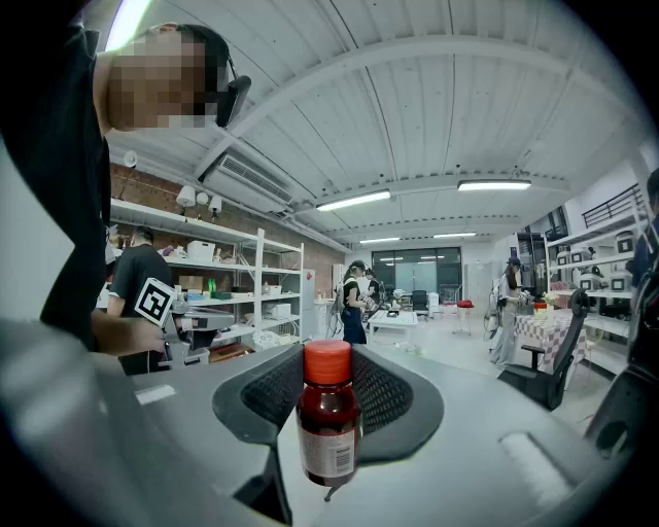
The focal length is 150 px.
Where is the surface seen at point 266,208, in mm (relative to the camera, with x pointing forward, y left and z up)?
(2566, 1139, 1020)

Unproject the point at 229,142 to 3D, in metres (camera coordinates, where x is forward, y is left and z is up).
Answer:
(1.209, 1.061, 1.295)

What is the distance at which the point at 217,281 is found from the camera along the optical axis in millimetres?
2046

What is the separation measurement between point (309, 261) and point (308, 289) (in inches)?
49.39

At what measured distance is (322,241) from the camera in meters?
4.519

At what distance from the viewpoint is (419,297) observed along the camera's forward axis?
4508 mm

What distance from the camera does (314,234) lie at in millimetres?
3828

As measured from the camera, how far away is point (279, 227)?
3.291 meters

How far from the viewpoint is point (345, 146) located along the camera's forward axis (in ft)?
5.331

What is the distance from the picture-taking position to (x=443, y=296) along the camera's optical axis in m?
4.499

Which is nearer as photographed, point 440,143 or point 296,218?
point 440,143

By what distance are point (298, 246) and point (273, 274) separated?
107.1 cm

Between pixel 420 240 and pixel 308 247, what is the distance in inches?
148.93

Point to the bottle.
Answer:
(330, 422)

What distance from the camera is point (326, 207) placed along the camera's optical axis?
8.083 feet

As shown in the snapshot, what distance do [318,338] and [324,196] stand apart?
9.887 ft

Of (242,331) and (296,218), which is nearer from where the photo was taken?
(242,331)

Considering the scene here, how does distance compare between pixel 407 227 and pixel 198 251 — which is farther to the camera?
pixel 407 227
